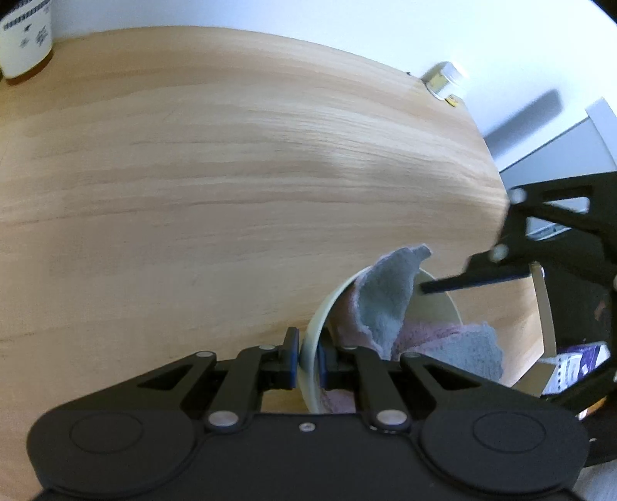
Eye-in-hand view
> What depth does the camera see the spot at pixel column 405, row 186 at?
28cm, roughly.
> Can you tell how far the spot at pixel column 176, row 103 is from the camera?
It's 20cm away.
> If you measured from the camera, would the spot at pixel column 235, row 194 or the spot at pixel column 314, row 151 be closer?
It's the spot at pixel column 235, row 194.
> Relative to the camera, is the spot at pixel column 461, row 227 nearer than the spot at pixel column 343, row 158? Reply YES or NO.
NO.
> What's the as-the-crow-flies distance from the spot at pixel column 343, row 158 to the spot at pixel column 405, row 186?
Somewhere around 8cm.
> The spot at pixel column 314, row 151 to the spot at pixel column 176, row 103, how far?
It comes to 13cm.
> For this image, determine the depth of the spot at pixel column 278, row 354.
Approximately 10cm.
